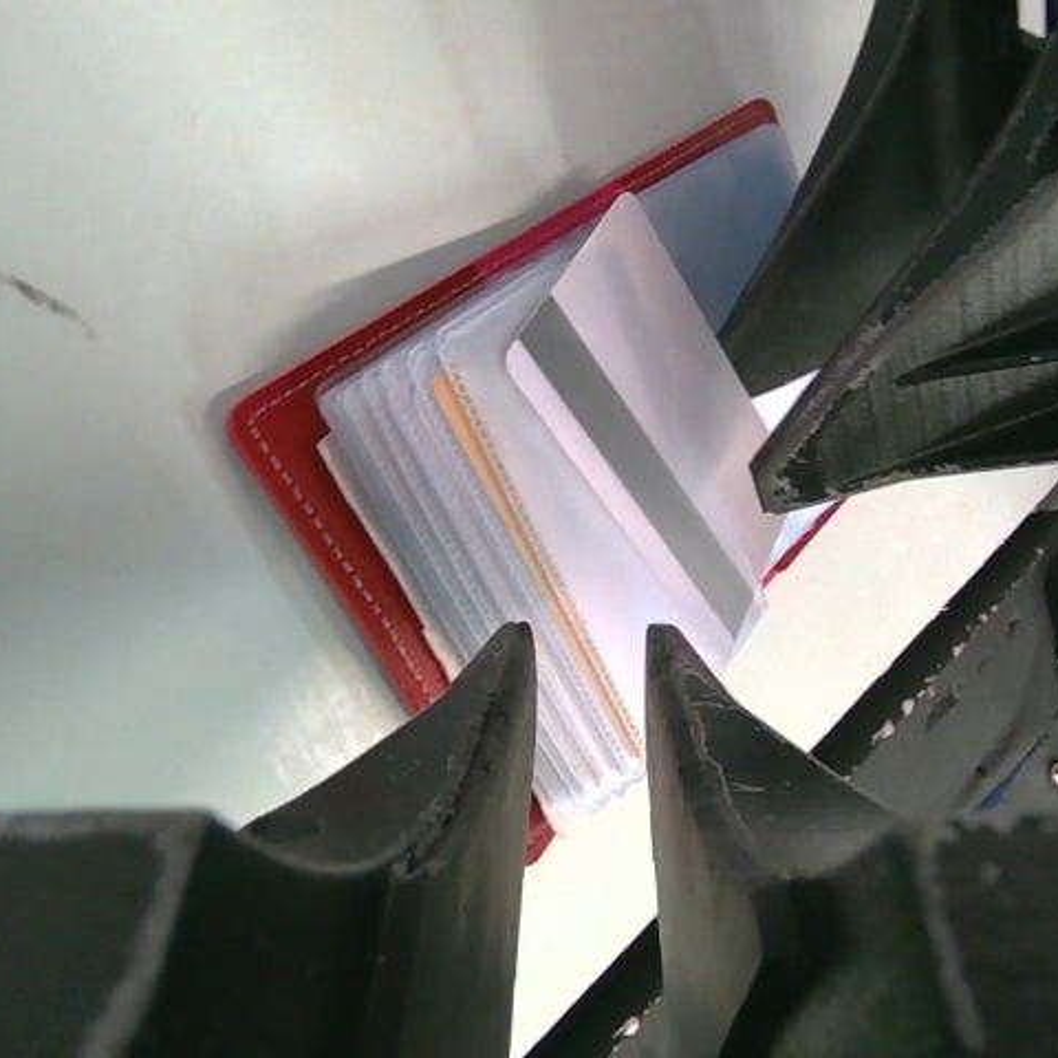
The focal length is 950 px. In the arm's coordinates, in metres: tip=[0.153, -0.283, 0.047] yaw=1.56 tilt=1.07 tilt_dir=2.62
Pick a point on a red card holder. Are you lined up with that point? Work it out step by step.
Red card holder: pixel (278, 428)
Where the gripper would land if lowered straight down: (443, 625)
Offset right in the image ~ -0.034 m
Offset up in the image ~ 0.036 m
Image right, in the arm's axes = (cos(yaw), sin(yaw)) = (cos(1.56), sin(1.56)) = (0.011, 1.000)
Image up, in the arm's axes = (-sin(yaw), cos(yaw)) = (-1.000, 0.011)
Move = offset right * image right + offset up * image up = -0.034 * (0.011, 1.000) + 0.036 * (-1.000, 0.011) = (-0.036, -0.034) m
Target = tip + move = (0.153, -0.283) + (-0.036, -0.034) = (0.117, -0.317) m
Length of the move = sqrt((-0.036)**2 + (-0.034)**2) = 0.050 m
Lined up (within 0.02 m)? 0.050 >= 0.02, so no
